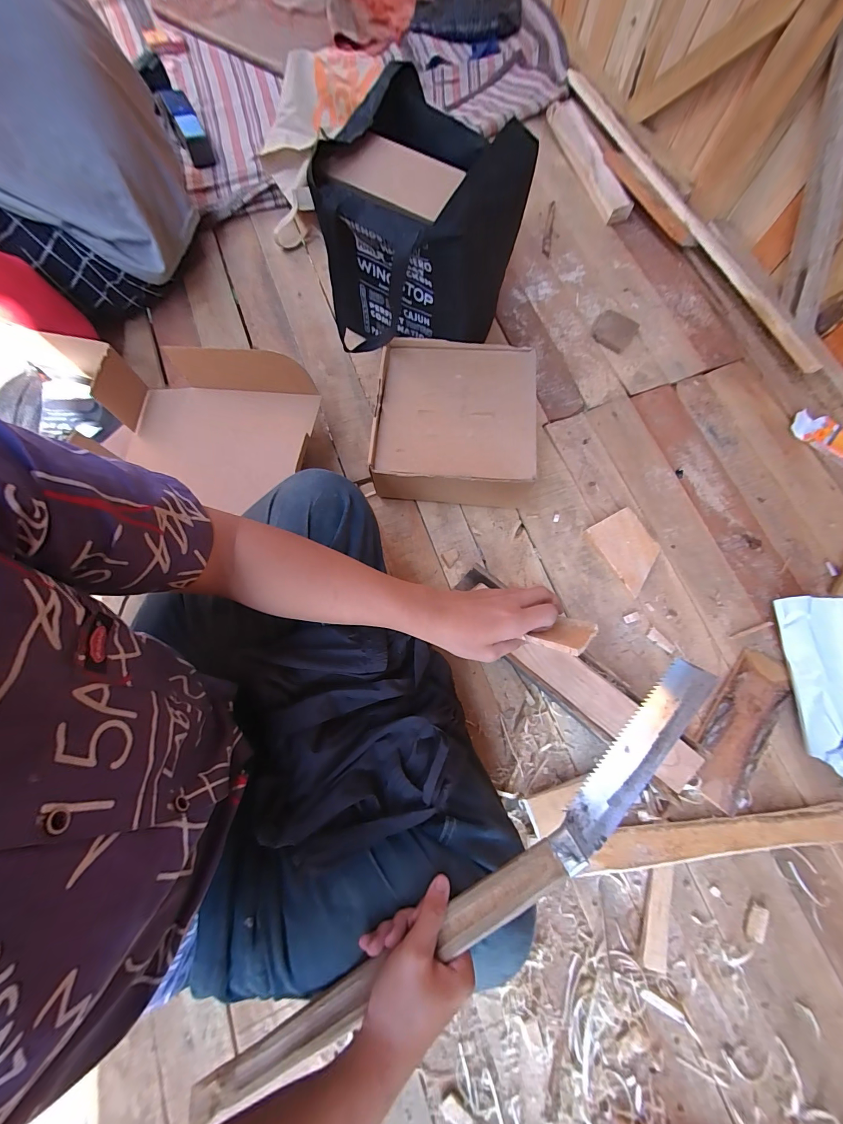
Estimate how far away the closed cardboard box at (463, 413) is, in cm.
63.3
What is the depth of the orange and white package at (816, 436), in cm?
68.6
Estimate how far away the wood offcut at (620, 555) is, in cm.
62.8
